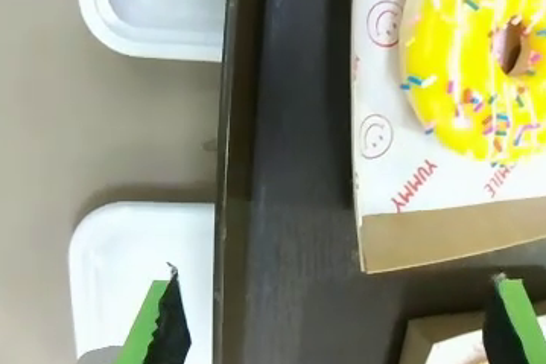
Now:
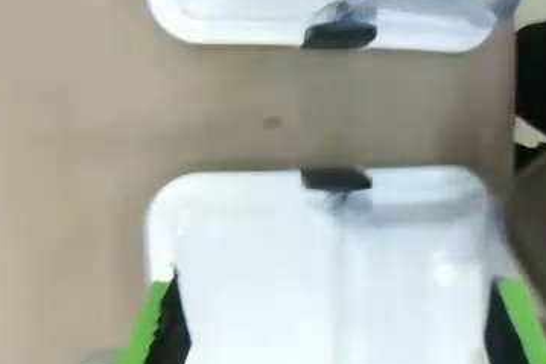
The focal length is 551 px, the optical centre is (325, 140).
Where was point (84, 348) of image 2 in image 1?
[4, 361]
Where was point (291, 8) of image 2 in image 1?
hidden
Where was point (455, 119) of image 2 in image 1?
hidden
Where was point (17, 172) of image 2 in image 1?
out of view
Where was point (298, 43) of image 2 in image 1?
hidden
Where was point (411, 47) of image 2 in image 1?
hidden
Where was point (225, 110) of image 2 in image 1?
[161, 129]
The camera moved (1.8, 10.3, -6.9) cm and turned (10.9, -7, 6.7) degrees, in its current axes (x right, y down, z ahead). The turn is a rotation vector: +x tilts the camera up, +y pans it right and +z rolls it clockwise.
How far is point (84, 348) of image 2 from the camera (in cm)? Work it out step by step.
Match in image 1: (4, 361)
Lens distortion: too large to triangulate
Depth by eye ≈ 44.6 cm
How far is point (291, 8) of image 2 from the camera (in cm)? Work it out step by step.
Match in image 1: hidden, so can't triangulate
Depth by eye ≈ 45.5 cm
